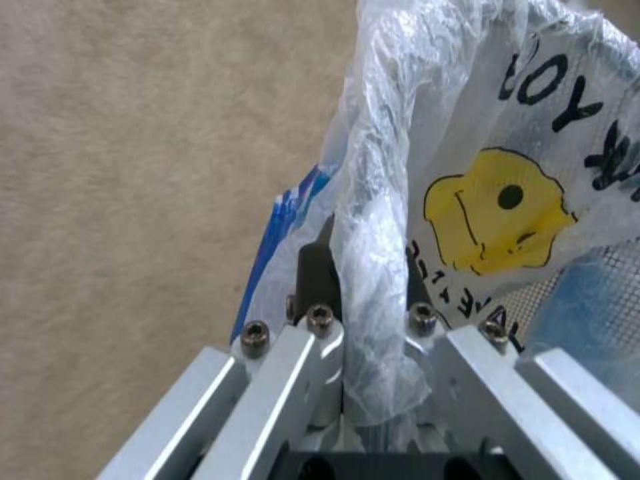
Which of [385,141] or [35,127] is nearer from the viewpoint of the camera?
[385,141]

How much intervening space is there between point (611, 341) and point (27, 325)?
19.05 inches

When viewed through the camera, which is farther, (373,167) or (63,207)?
(63,207)

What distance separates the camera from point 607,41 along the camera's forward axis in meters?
0.153

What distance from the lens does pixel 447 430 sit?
89 mm

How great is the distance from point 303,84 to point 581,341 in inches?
17.49

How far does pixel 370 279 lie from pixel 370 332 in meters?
0.012

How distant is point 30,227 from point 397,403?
1.384 ft

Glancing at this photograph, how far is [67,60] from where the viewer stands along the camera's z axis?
41.1cm

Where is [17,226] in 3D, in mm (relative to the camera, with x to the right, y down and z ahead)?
(-321, -14, 344)

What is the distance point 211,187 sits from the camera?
427mm

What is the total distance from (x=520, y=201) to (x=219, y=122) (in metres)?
0.384

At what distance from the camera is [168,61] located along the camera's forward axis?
45.8 cm

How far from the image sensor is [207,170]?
1.419 ft

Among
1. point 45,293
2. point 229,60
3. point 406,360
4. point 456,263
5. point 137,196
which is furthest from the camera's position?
point 229,60

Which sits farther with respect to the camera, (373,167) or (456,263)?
(456,263)

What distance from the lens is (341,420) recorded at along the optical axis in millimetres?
98

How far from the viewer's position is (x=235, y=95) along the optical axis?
47.9 cm

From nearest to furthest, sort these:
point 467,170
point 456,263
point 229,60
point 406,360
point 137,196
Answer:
point 406,360, point 467,170, point 456,263, point 137,196, point 229,60

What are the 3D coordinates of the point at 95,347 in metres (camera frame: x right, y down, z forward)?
(-0.233, 0.081, 0.337)

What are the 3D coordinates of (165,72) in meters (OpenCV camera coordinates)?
(-0.215, -0.179, 0.452)

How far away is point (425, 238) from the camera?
228 mm

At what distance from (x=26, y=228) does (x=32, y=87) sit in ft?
0.454
